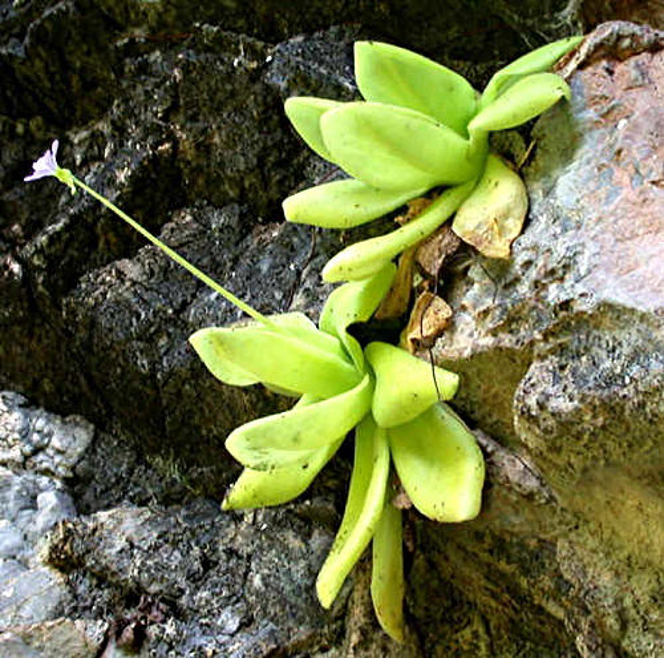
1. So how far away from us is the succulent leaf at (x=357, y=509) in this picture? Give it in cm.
59.3
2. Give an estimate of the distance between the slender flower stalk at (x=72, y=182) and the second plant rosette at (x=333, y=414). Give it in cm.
14.6
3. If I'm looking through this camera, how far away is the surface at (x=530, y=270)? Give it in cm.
56.2
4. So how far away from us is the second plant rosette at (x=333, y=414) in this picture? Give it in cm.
56.5
